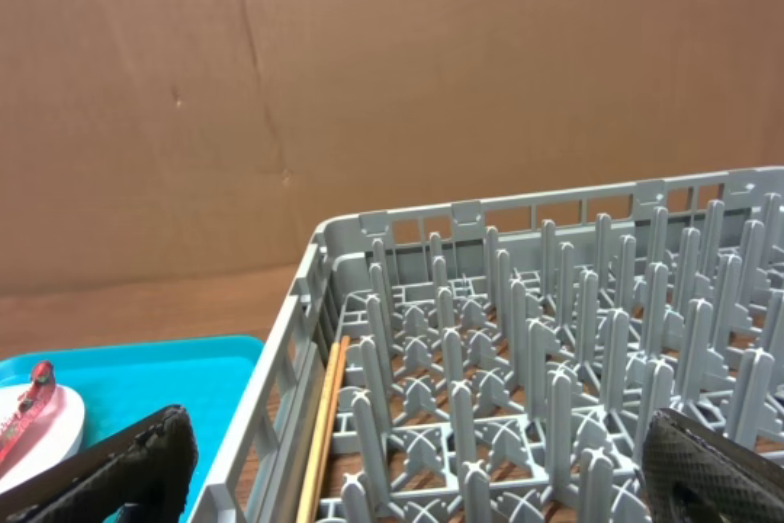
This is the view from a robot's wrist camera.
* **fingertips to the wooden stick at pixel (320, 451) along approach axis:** 15.0 cm
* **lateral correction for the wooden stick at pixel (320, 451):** left
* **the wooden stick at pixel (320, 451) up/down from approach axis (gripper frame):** down: 16.5 cm
